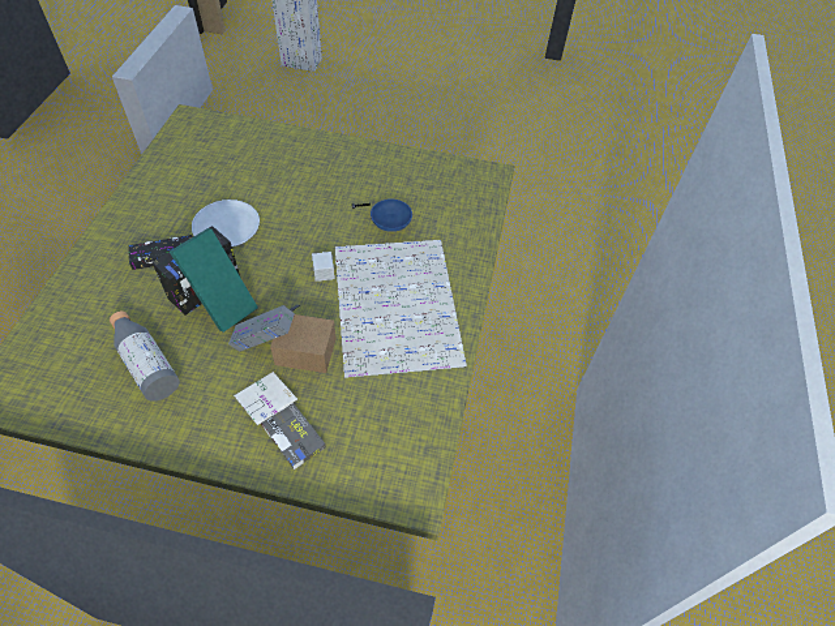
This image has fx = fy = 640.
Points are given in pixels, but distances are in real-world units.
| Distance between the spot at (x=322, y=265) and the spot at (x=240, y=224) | 0.219 metres |
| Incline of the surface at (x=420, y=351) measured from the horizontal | 0° |
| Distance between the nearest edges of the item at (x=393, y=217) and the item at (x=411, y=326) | 0.022 metres |
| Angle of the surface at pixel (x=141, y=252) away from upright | 89° |
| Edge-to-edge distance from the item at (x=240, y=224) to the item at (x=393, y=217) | 0.221 metres |
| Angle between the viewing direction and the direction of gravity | 36° |
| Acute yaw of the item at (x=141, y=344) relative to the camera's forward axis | 41° |
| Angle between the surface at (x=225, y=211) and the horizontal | 2° |
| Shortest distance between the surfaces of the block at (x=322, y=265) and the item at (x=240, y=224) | 0.139 metres |
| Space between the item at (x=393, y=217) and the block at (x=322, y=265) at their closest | 0.117 metres |
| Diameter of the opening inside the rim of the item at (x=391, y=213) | 0.079 metres |
